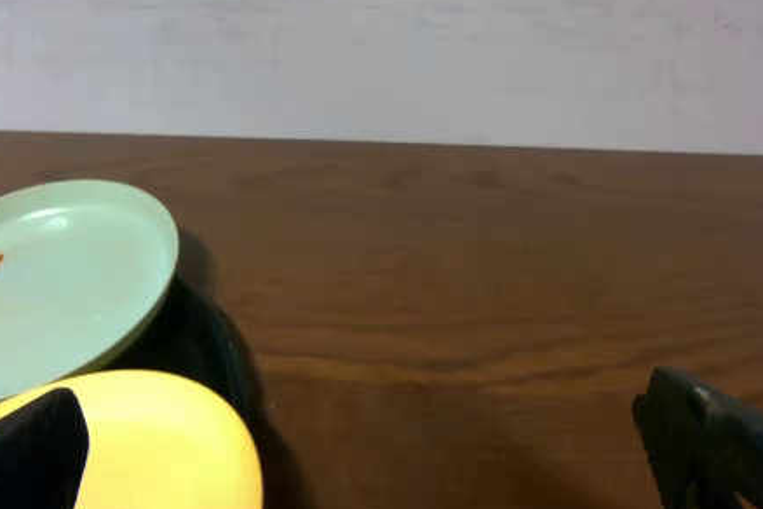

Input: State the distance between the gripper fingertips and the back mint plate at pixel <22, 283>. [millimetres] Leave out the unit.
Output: 340
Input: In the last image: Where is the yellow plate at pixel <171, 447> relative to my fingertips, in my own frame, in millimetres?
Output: 79 left, then 127 down, then 114 forward
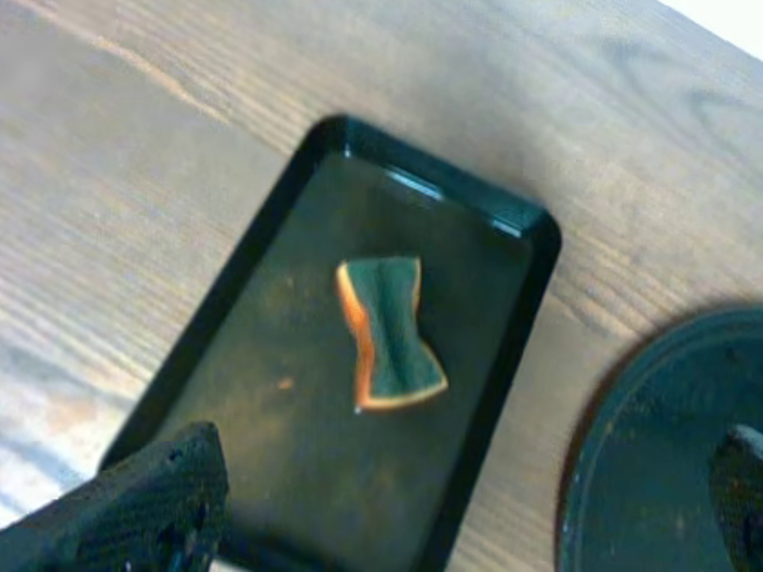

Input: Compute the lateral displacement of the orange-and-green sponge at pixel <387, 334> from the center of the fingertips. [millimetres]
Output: 50 left
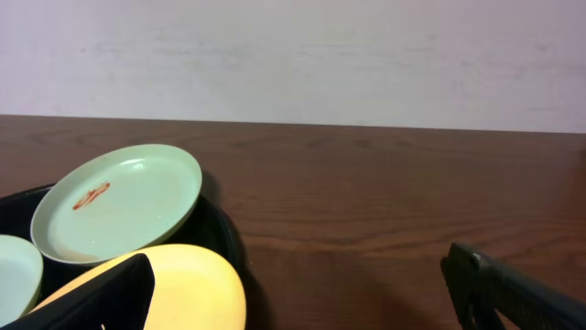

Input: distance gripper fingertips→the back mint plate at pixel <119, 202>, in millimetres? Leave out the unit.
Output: 334
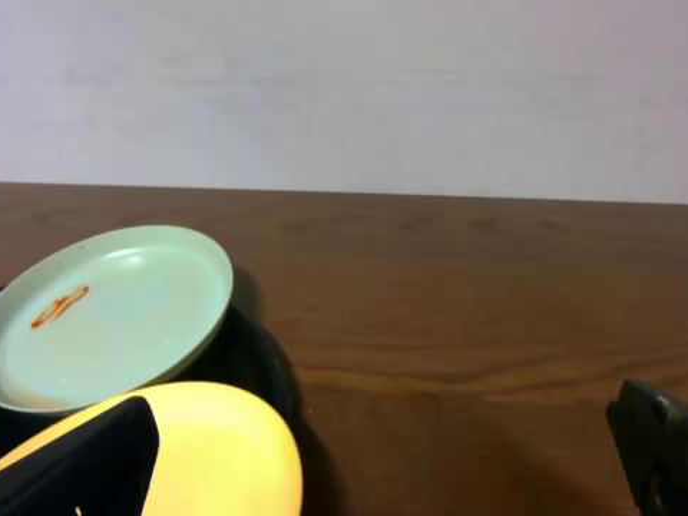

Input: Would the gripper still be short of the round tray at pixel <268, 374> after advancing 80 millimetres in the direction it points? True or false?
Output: true
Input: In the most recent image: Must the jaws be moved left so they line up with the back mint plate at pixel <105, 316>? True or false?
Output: true
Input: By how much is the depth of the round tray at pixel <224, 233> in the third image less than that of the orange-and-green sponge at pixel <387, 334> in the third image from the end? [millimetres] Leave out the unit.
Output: 49
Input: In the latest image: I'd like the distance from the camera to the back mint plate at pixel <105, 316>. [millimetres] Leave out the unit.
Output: 357
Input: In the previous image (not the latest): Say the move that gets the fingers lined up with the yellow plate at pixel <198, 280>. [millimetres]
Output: 79 left, then 125 down
